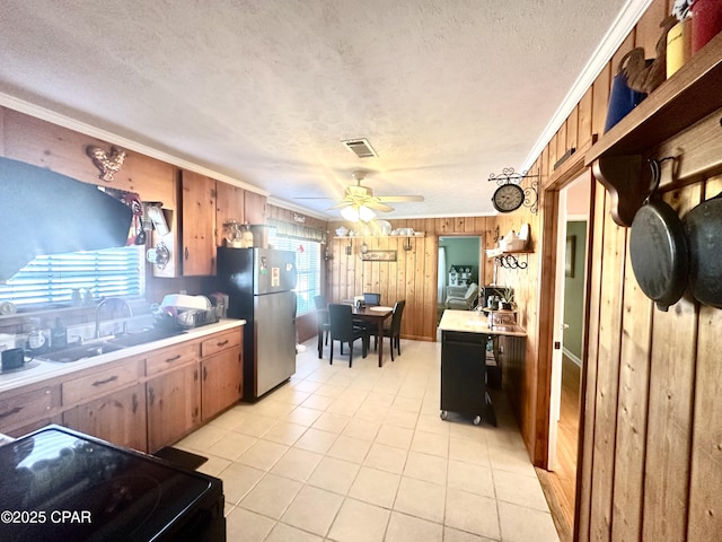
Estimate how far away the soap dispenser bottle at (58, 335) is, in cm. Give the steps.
Edges: (58, 317), (58, 348)
True size ≈ 21.5 cm
Size in the image = 348 - 317 = 31 px
Focal length ≈ 300 px
Distance from the camera = focal length * true size / size in the image = 300 * 21.5 / 31 = 208.1 cm
